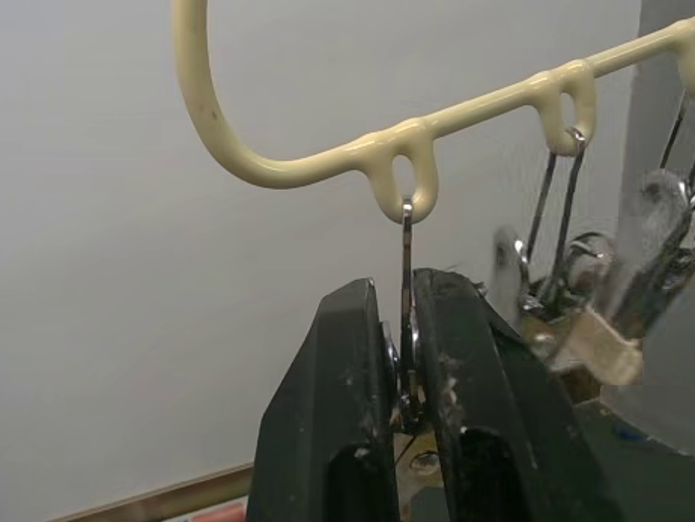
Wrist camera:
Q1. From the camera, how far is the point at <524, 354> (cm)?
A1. 8.0

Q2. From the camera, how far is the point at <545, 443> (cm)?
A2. 6.6

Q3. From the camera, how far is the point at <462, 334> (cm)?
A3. 7.9

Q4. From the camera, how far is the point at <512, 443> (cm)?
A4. 6.4

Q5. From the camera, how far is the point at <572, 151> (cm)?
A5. 14.2

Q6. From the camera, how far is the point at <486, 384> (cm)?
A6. 7.1

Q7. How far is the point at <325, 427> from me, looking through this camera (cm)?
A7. 6.9

